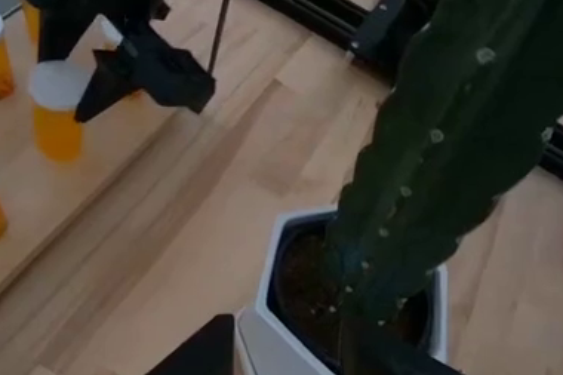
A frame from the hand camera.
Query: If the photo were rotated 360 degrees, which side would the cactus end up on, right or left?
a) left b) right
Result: b) right
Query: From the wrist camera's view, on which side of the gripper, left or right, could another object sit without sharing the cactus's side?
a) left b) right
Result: a) left
